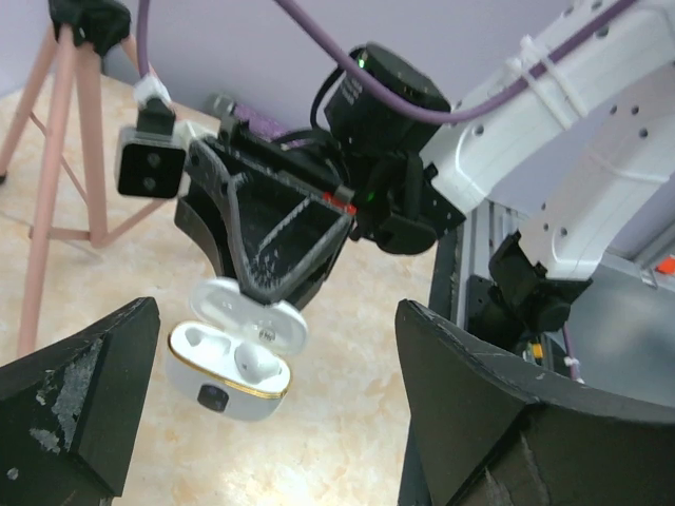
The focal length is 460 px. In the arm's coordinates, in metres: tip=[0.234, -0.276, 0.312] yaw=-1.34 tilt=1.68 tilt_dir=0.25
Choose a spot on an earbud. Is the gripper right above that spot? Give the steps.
Earbud: pixel (257, 364)
Going straight down, the gripper lands at: (255, 377)
Error right in the image ≈ 0.000 m
Error up in the image ≈ 0.005 m
Image right, in the arm's axes = (cos(yaw), sin(yaw)) = (cos(-1.34), sin(-1.34)) = (0.229, -0.973)
Image up, in the arm's axes = (-sin(yaw), cos(yaw)) = (0.973, 0.229)
Move = error right · image right + error up · image up = 0.000 · (0.229, -0.973) + 0.005 · (0.973, 0.229) = (0.005, 0.001) m
Target = tip + move = (0.234, -0.276) + (0.005, 0.001) = (0.239, -0.275) m
Length of the move = √(0.005² + 0.001²) = 0.005 m
Lined up (within 0.02 m)? 0.005 < 0.02, so yes
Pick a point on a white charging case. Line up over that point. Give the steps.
White charging case: pixel (205, 374)
Going straight down, the gripper lands at: (255, 377)
Error right in the image ≈ -0.020 m
Error up in the image ≈ 0.002 m
Image right, in the arm's axes = (cos(yaw), sin(yaw)) = (cos(-1.34), sin(-1.34)) = (0.229, -0.973)
Image up, in the arm's axes = (-sin(yaw), cos(yaw)) = (0.973, 0.229)
Move = error right · image right + error up · image up = -0.020 · (0.229, -0.973) + 0.002 · (0.973, 0.229) = (-0.003, 0.020) m
Target = tip + move = (0.234, -0.276) + (-0.003, 0.020) = (0.231, -0.256) m
Length of the move = √((-0.003)² + 0.020²) = 0.02022 m
Already lined up (within 0.02 m)? 0.02022 ≥ 0.02, so no
